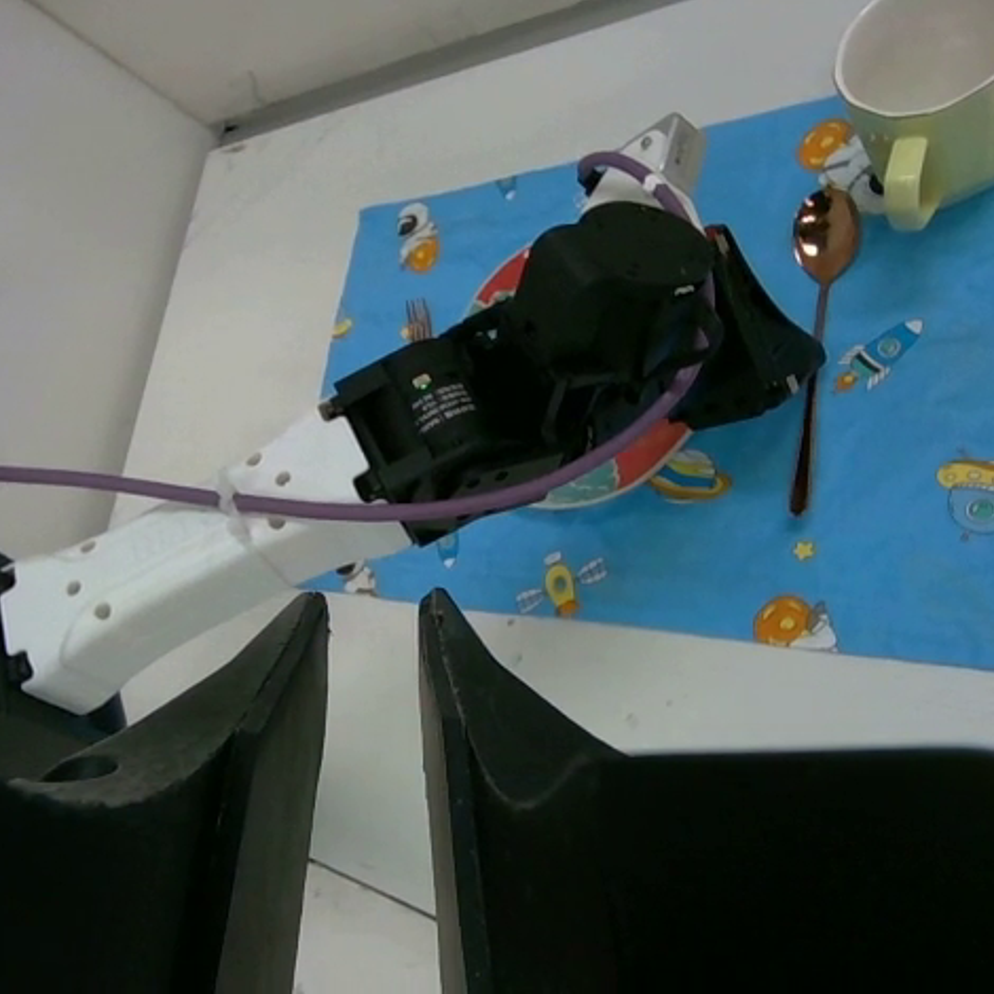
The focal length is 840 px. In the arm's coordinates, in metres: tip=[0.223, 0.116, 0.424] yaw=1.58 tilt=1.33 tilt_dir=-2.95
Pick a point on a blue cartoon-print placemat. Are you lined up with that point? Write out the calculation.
Blue cartoon-print placemat: at (931, 555)
Where the gripper would land, going straight down: (849, 754)
Offset right in the image ~ 0.061 m
Offset up in the image ~ 0.098 m
Image right, in the arm's axes = (cos(yaw), sin(yaw)) = (cos(1.58), sin(1.58)) = (-0.009, 1.000)
Image up, in the arm's axes = (-sin(yaw), cos(yaw)) = (-1.000, -0.009)
Move = offset right * image right + offset up * image up = 0.061 * (-0.009, 1.000) + 0.098 * (-1.000, -0.009) = (-0.099, 0.060) m
Target = tip + move = (0.223, 0.116) + (-0.099, 0.060) = (0.124, 0.176) m
Length of the move = sqrt((-0.099)**2 + 0.060**2) = 0.116 m
Lined up (within 0.02 m)? 0.116 >= 0.02, so no
